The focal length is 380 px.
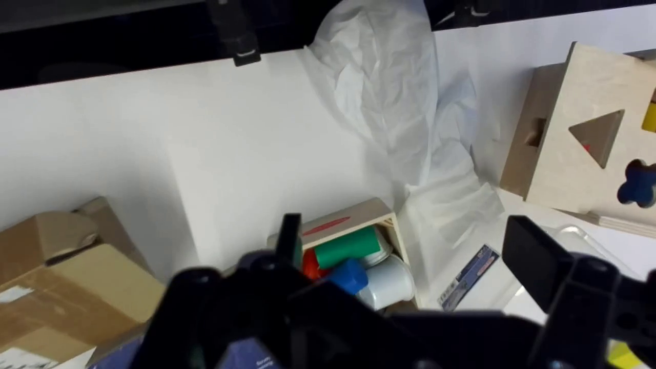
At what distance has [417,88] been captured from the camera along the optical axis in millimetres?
356

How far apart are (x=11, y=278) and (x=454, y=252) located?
1.325ft

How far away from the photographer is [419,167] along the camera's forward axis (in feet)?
1.192

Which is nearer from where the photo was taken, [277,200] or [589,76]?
[589,76]

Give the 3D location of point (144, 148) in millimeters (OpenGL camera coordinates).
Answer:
(-185, 37, -374)

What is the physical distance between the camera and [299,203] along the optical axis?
0.406m

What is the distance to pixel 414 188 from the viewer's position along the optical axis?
15.54 inches

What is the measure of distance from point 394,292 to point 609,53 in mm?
262

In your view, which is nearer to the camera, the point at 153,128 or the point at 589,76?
the point at 589,76

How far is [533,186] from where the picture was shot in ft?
0.994

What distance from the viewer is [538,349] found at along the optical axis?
0.074 metres

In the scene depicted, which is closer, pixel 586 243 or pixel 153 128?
pixel 586 243

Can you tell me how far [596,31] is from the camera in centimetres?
41.1

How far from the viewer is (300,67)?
0.379 meters

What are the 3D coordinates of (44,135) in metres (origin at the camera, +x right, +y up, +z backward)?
(-0.273, 0.049, -0.360)

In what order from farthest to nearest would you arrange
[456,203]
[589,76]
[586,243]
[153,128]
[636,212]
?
[456,203], [153,128], [586,243], [636,212], [589,76]

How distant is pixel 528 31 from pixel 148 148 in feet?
1.358

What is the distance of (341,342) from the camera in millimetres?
80

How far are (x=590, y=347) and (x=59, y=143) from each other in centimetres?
43.2

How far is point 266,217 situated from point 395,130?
163 millimetres

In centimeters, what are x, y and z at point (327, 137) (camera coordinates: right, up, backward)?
(-0.3, 5.1, -39.6)

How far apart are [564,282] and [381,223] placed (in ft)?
0.883

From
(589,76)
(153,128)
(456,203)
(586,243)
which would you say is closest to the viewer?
(589,76)
